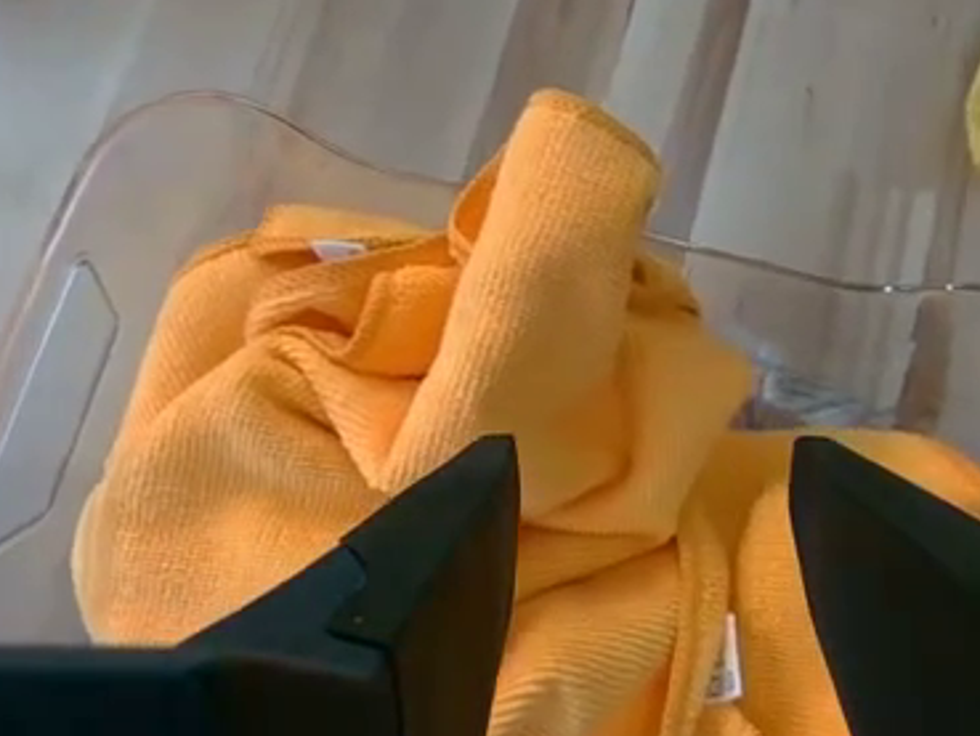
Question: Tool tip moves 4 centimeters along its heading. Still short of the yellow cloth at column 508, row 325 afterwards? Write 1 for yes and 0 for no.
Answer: 1

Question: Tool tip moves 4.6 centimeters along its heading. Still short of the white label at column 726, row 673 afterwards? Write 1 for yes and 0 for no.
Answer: 1

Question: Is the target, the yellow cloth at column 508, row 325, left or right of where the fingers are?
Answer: Left.

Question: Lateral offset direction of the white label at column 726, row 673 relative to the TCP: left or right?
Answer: Right.

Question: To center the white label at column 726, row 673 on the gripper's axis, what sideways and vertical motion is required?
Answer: Right: 2.6 centimeters, down: 10.4 centimeters.

